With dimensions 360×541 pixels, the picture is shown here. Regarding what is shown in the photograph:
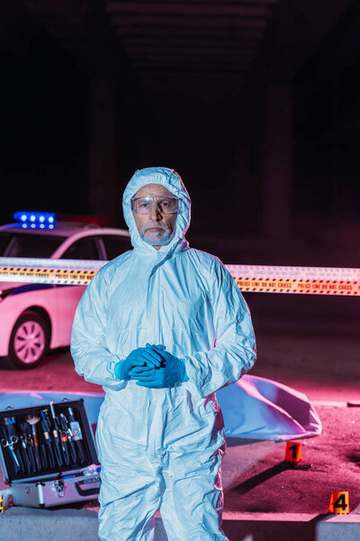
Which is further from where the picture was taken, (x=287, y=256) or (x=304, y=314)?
(x=287, y=256)

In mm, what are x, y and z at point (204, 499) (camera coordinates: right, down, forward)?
(97, 896, 2562)

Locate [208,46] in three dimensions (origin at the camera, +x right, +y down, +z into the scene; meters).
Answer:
(0.81, -6.40, 18.73)

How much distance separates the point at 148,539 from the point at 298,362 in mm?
5850

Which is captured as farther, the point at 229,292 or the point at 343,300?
the point at 343,300

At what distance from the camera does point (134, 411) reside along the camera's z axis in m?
2.60

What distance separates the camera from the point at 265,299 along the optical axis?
46.4ft

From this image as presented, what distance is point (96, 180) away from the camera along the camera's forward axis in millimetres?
22328

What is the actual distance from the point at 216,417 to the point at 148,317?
50 centimetres

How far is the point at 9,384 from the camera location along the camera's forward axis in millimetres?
7047

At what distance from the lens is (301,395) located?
5.84 meters

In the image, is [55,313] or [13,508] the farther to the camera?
[55,313]

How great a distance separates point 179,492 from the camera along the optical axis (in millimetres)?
2572

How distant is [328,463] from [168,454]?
263cm

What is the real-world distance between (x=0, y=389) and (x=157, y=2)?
11.0 m

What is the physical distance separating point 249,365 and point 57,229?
6146mm

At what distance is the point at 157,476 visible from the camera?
2.58m

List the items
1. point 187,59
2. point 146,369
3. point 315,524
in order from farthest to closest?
point 187,59
point 315,524
point 146,369

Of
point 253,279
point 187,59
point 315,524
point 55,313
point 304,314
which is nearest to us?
point 315,524

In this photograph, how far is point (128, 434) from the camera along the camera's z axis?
260cm

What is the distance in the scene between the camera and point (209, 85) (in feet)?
86.3

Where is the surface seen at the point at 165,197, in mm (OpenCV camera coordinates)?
(-63, -305, 2758)

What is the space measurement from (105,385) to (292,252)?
2151 centimetres
